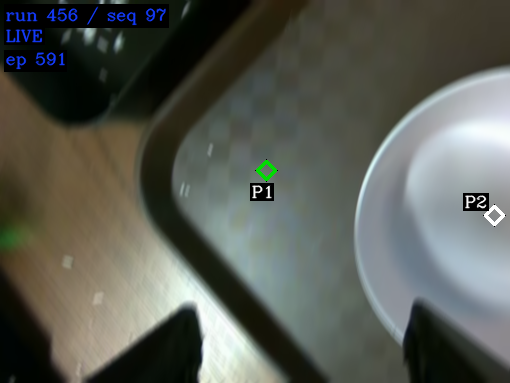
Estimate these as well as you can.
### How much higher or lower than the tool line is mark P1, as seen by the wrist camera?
0.4 centimeters up

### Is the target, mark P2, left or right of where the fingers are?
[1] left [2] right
[2] right

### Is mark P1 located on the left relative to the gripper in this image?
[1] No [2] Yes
[2] Yes

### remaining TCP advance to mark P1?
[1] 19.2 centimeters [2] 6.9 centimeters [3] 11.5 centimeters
[3] 11.5 centimeters

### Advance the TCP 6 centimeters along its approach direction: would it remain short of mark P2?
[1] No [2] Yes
[2] Yes

